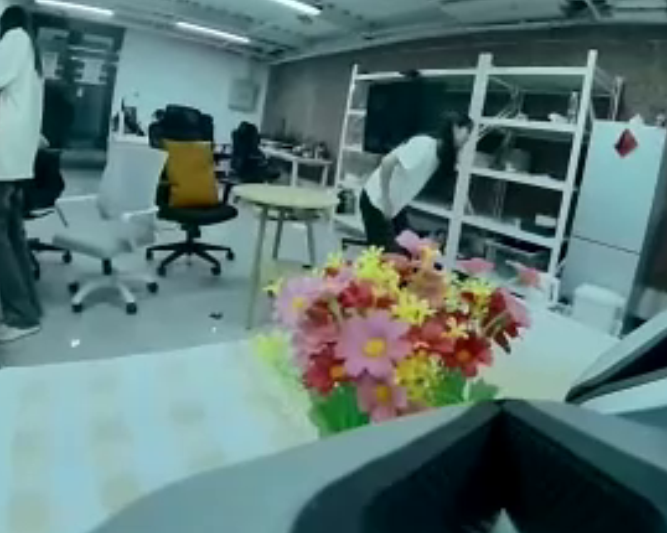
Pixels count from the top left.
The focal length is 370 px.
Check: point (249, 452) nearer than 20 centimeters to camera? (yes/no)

No

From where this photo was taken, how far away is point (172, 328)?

214.5 centimeters

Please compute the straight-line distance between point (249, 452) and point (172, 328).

199.4 centimeters

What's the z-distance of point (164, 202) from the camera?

285.4 centimeters

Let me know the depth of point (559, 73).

211.3 centimeters

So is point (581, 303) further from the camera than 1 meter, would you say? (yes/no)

Yes

